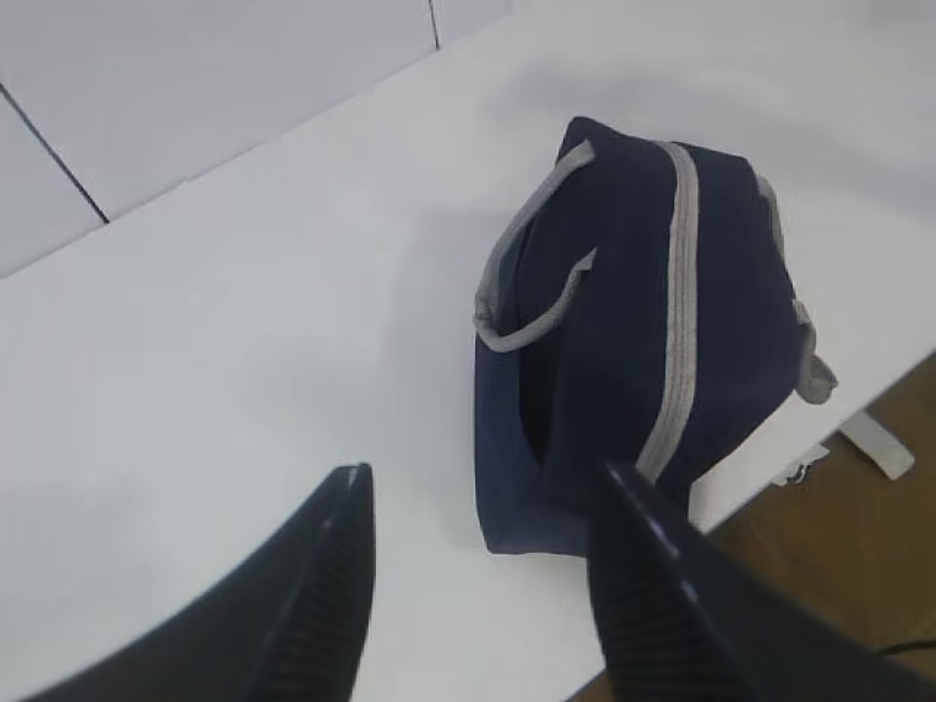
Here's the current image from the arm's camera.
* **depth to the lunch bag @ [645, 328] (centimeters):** 35.2
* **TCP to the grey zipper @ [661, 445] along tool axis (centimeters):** 21.0
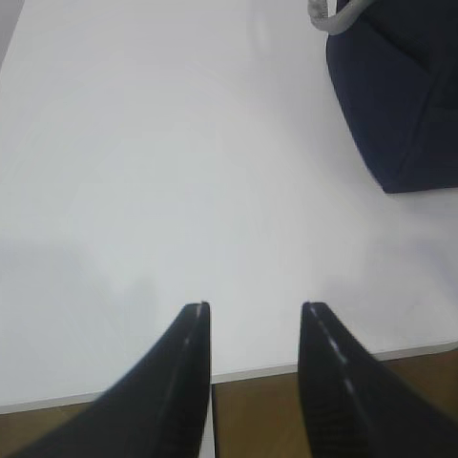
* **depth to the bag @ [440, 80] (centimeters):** 32.0
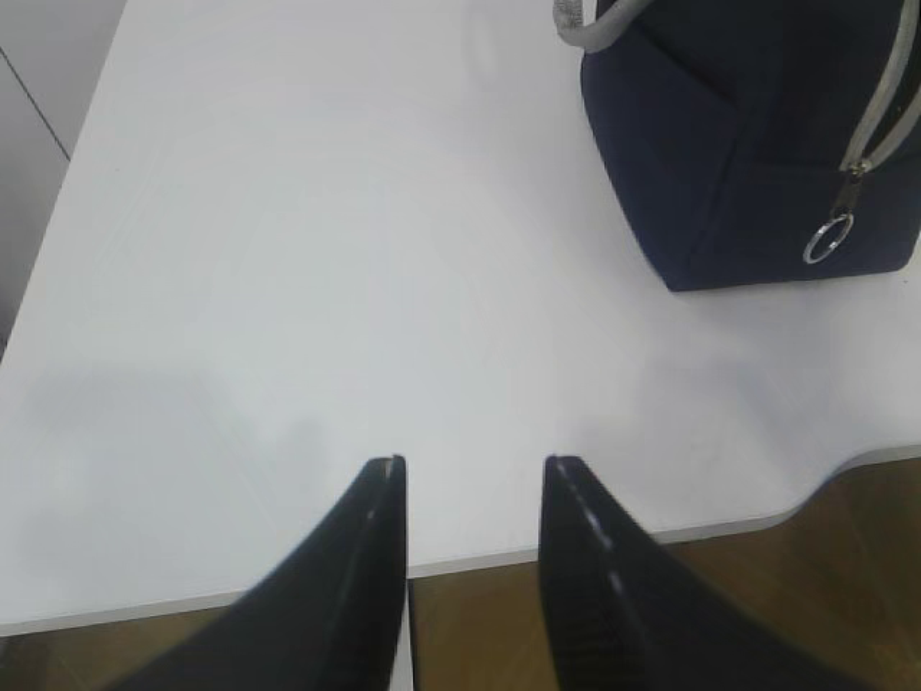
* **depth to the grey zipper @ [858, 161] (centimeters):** 33.5
